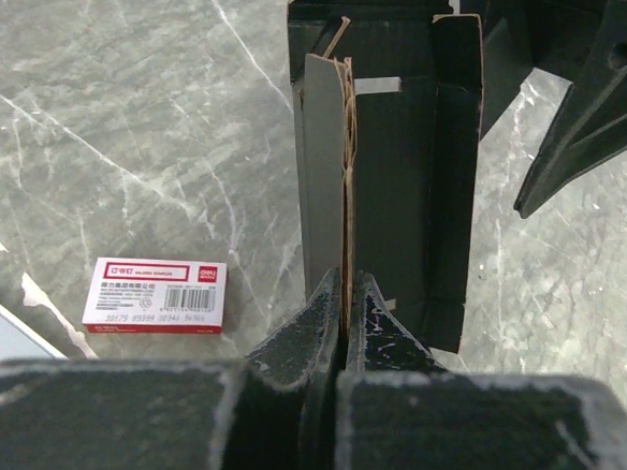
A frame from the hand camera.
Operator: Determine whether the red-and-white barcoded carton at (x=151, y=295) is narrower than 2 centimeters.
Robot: no
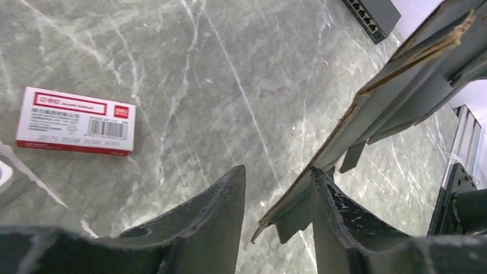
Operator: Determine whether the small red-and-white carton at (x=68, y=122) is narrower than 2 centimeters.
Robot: no
